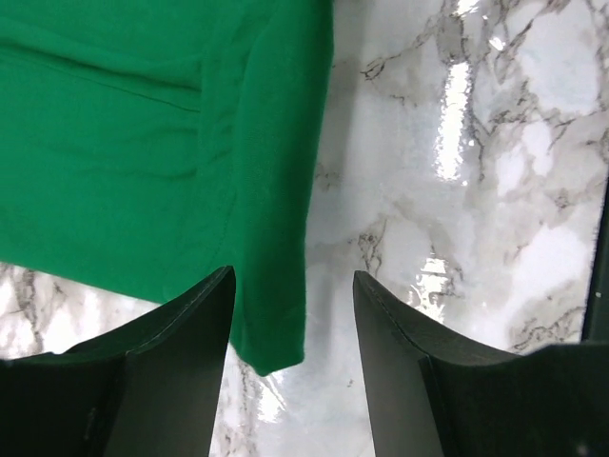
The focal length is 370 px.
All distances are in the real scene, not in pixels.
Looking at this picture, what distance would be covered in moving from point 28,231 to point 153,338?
18.1 cm

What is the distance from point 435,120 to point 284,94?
0.289 feet

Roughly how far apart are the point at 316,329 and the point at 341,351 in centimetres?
1.8

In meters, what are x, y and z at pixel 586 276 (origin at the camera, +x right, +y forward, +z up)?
(0.142, 0.188, -0.022)

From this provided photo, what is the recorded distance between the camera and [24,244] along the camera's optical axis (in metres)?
0.210

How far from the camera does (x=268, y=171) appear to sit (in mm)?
150

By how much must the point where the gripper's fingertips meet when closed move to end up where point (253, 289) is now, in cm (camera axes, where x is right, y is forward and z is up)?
(-1.6, 0.6, -0.5)

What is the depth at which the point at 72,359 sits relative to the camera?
6.2 centimetres

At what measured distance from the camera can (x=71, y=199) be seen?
0.205 meters

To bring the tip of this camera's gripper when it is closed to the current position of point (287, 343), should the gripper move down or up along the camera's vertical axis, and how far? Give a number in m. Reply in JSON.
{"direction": "down", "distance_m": 0.030}

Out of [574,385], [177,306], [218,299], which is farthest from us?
[218,299]

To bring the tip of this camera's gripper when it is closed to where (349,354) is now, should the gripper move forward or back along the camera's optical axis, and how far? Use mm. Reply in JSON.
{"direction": "forward", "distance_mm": 51}

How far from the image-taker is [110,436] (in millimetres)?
62

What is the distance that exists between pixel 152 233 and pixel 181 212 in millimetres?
21

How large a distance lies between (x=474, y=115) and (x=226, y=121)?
0.126 meters

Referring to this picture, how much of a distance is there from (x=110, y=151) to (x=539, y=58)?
0.229 meters

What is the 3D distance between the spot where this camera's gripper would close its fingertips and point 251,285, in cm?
1.8

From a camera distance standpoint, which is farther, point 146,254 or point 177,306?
point 146,254

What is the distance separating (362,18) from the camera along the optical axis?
196mm

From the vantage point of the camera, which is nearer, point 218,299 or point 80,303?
point 218,299

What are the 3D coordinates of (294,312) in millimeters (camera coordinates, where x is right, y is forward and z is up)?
(-5, 164, -35)

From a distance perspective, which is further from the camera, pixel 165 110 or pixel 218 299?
pixel 165 110

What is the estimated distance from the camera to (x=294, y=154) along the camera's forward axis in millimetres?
152

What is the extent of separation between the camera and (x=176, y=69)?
186mm

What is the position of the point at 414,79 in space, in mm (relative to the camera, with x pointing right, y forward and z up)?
(56, 194, 80)

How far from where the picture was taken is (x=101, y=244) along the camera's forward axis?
204mm

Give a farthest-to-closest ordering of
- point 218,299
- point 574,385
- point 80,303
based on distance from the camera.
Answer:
point 80,303 → point 218,299 → point 574,385
